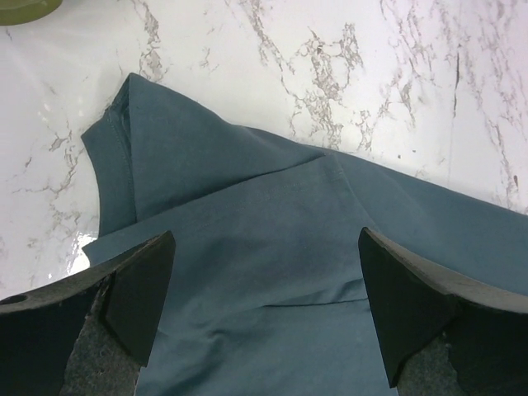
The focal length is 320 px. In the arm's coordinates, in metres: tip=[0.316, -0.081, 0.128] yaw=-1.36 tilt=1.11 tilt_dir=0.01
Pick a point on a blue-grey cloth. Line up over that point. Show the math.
Blue-grey cloth: pixel (266, 212)
Spot straight below the gripper: (219, 248)
Error right in the picture ~ 0.036 m
Error up in the picture ~ 0.028 m
Picture right, in the arm's axes = (cos(yaw), sin(yaw)) = (cos(-1.36), sin(-1.36)) = (0.209, -0.978)
Picture up, in the arm's axes = (-sin(yaw), cos(yaw)) = (0.978, 0.209)
Move = error right * picture right + error up * picture up = 0.036 * (0.209, -0.978) + 0.028 * (0.978, 0.209) = (0.035, -0.029) m
Goal = tip + move = (0.316, -0.081) + (0.035, -0.029) = (0.351, -0.110) m
Length of the move = sqrt(0.035**2 + (-0.029)**2) = 0.045 m
Lined up before moving (within 0.02 m)? 0.045 >= 0.02, so no
